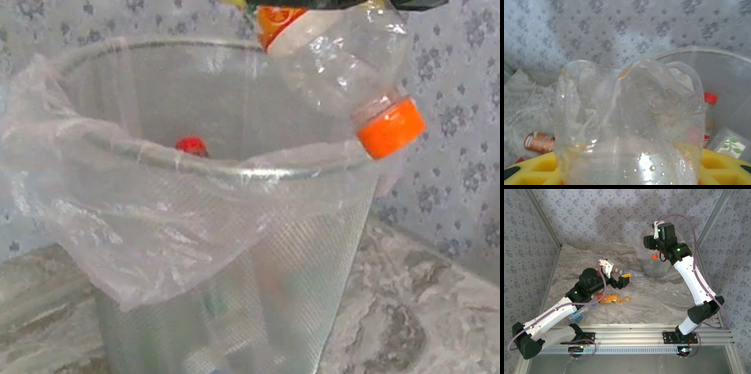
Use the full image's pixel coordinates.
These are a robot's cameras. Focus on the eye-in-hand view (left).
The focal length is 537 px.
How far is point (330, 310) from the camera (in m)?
0.47
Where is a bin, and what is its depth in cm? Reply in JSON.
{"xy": [210, 305], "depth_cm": 37.0}
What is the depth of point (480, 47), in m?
0.70
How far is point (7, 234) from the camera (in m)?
0.61
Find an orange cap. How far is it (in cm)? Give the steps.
Position in the image: (393, 128)
Opposite edges: (365, 148), (418, 112)
Size in pixels = √((418 - 365)² + (148 - 112)²) = 64 px
True size ≈ 3.0 cm
Depth = focal length · true size / size in pixels = 537 · 3.0 / 64 = 25.2 cm
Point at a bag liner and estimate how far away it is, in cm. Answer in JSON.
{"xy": [74, 190], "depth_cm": 30.3}
